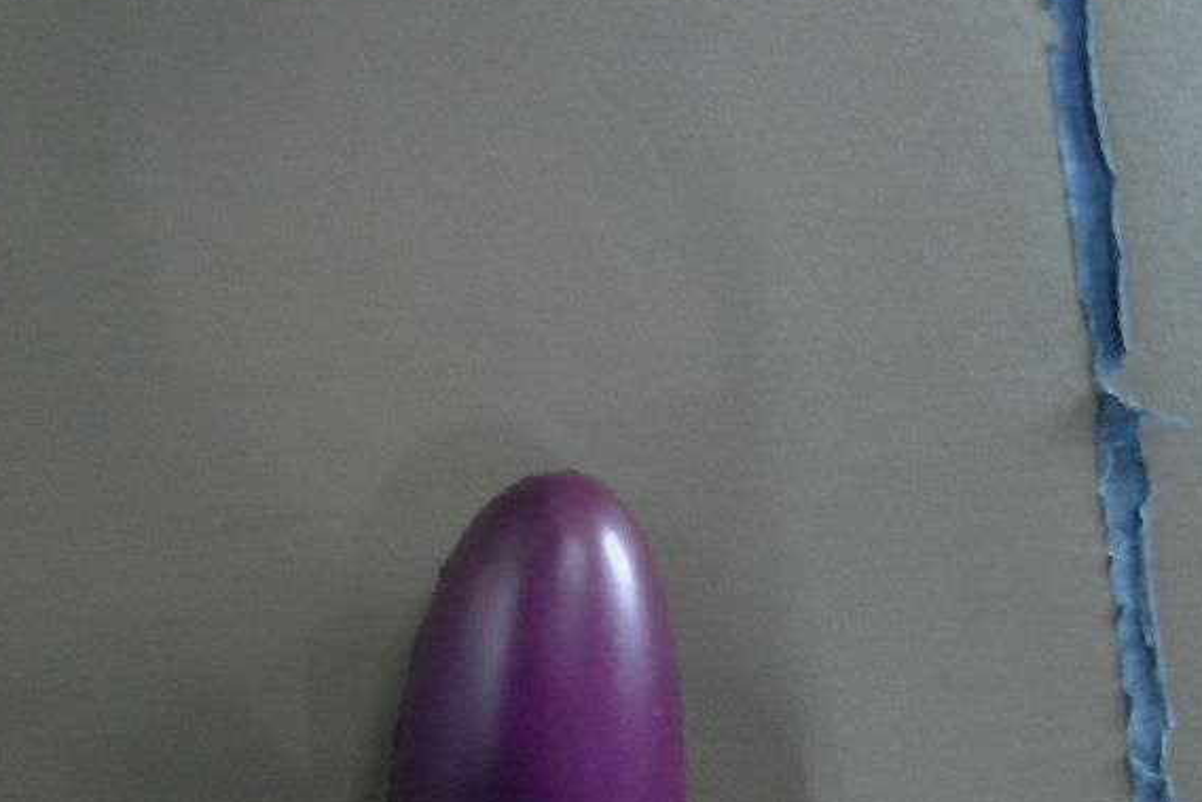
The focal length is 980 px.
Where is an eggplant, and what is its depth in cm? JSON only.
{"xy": [538, 779], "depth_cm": 12.6}
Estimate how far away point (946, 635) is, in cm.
16.4
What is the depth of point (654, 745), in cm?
13.4
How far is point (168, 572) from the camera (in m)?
0.155
